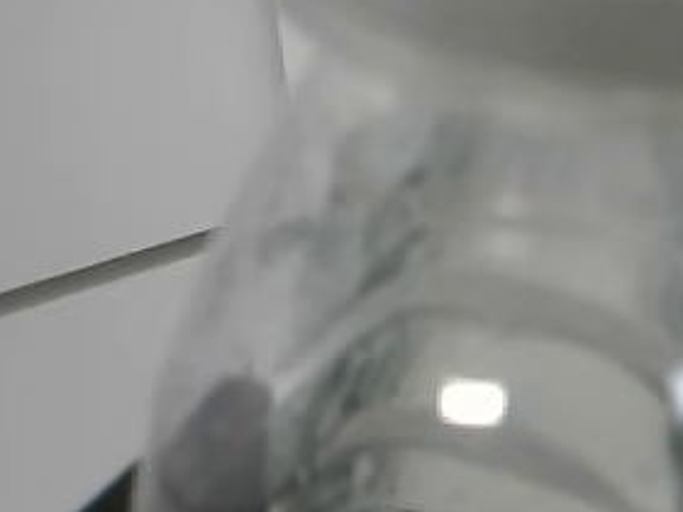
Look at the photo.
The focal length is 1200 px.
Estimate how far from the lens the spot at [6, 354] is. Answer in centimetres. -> 40.7
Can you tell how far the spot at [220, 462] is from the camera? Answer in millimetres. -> 103
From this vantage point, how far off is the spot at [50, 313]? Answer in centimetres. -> 41.1
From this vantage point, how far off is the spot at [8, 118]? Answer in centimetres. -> 39.0
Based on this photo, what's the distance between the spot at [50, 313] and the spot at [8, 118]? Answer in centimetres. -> 6.5
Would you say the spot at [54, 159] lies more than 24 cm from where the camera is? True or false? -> true
